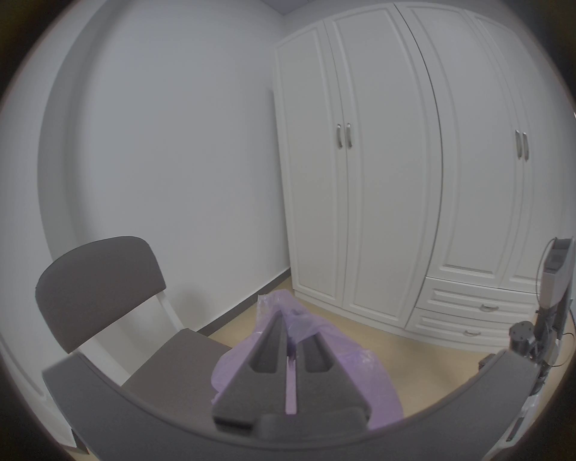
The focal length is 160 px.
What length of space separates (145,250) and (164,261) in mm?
329

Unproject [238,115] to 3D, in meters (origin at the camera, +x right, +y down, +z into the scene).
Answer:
(-0.305, -0.712, 0.794)

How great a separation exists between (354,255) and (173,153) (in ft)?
3.361

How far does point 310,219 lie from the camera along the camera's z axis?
866mm

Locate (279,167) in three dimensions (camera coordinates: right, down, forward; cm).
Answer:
(-6.5, -49.0, 114.6)

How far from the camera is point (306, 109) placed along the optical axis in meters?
0.665

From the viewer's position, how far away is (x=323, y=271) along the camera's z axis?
0.915m

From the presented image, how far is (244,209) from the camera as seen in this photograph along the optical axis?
3.145 ft

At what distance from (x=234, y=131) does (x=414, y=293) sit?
4.291ft

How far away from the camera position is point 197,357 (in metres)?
0.325

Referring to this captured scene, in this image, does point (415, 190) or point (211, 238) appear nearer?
point (415, 190)

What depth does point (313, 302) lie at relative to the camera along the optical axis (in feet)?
3.518

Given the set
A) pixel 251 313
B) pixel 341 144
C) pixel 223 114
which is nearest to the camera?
pixel 341 144

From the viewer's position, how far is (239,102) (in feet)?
2.547

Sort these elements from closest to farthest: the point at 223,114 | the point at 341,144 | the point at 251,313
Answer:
the point at 341,144 → the point at 223,114 → the point at 251,313

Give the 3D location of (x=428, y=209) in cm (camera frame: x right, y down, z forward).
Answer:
(56.0, -8.6, 48.4)

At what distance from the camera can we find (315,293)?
3.328ft

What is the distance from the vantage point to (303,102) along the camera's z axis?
0.660 meters

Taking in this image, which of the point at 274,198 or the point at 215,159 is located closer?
the point at 215,159

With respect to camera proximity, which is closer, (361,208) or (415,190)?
(415,190)

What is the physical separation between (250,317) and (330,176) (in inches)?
40.18

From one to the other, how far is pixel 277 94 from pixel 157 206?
0.883m

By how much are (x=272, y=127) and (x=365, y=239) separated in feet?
3.294
